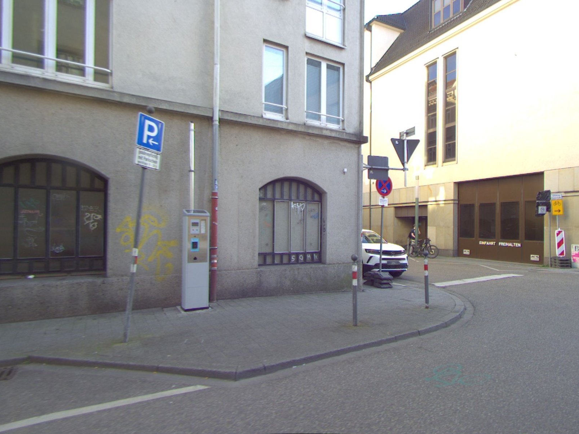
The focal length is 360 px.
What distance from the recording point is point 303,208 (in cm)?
818

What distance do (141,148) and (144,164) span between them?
198mm

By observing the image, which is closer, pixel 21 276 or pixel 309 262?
pixel 21 276

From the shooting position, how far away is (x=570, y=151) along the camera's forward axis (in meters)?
14.4

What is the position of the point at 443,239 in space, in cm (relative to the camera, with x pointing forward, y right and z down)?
(2023, 895, 125)

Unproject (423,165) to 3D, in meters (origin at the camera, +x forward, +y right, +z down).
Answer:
(21.58, 8.29, -3.08)

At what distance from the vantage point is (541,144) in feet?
50.5

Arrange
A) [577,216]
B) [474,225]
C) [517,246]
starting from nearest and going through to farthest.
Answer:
[577,216] → [517,246] → [474,225]

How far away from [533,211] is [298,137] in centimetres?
1264

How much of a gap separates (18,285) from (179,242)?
94.0 inches

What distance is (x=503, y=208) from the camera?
57.8ft

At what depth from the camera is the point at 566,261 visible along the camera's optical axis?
14.1 metres

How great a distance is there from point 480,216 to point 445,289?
15.2 meters

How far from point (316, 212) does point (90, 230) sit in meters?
4.59

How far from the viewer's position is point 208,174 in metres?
6.99

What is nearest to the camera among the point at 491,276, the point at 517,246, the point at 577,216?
the point at 491,276

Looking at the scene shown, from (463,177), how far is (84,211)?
60.3 feet

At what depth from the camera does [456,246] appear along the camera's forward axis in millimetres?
19875

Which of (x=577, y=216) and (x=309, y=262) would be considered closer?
(x=309, y=262)

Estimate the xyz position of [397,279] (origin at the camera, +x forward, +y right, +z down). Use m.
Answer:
(10.38, 3.20, 1.77)

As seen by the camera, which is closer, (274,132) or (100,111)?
(100,111)

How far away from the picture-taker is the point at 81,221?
6319 millimetres

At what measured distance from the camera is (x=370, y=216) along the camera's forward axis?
2625 centimetres
